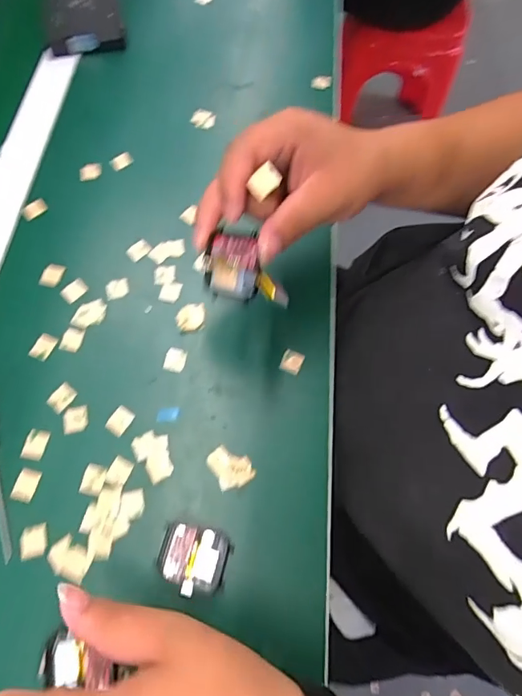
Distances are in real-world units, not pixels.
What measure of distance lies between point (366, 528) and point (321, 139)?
256 millimetres

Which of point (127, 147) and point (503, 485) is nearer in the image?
point (503, 485)

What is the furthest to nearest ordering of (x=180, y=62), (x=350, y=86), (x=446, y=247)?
(x=350, y=86)
(x=180, y=62)
(x=446, y=247)

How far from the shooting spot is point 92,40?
1.526 feet

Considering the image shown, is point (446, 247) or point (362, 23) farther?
point (362, 23)

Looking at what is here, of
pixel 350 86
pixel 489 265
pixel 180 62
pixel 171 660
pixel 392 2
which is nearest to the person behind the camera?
pixel 171 660

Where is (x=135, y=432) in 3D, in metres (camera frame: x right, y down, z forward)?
(-0.099, 0.063, 0.351)

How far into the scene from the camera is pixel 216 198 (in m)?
0.27

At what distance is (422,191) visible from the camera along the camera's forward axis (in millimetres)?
351

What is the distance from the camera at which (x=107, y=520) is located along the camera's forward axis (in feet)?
1.08

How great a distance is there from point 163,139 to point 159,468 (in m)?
0.38

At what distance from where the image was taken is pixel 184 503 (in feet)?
1.11

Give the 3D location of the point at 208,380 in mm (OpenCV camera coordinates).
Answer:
(-45, 23, 373)

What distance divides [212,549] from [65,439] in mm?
134

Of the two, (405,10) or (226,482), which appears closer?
(226,482)

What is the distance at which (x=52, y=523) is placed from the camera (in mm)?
327

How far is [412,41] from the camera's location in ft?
3.34

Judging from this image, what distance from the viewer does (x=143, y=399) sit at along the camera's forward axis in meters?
0.36

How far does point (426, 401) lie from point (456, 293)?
75 millimetres

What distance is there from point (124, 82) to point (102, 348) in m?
0.33

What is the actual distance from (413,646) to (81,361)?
1.312 feet

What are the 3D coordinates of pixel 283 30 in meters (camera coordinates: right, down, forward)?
(0.027, -0.421, 0.565)

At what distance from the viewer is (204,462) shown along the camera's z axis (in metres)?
0.35
